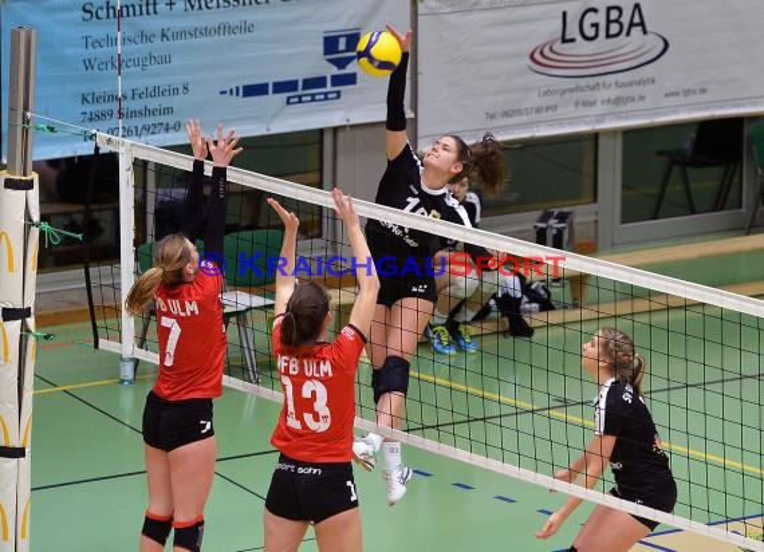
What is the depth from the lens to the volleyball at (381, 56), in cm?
1398.1
